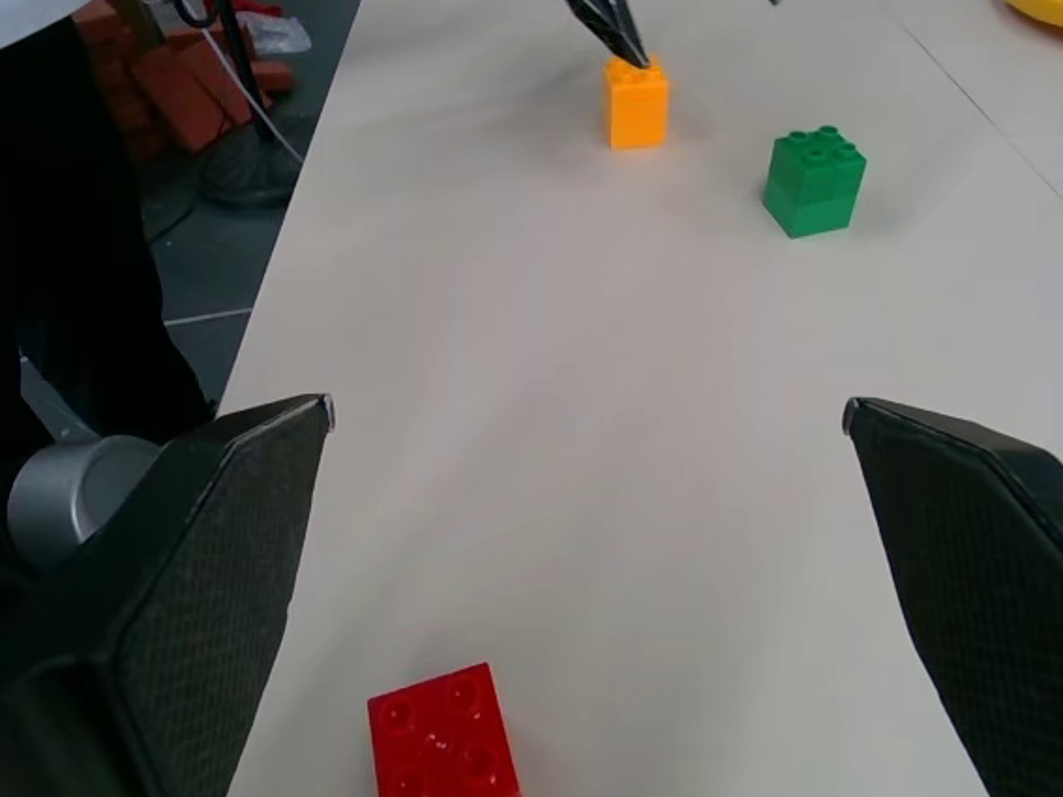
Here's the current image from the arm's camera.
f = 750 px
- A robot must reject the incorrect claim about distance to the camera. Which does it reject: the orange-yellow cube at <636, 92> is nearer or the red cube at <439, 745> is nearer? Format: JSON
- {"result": "the orange-yellow cube is nearer"}
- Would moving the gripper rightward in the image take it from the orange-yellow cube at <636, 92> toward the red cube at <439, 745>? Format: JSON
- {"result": "no"}
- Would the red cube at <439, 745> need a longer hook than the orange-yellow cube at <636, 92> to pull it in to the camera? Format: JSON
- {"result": "no"}
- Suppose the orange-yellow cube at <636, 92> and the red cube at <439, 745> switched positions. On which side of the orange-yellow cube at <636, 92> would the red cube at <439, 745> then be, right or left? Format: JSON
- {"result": "right"}
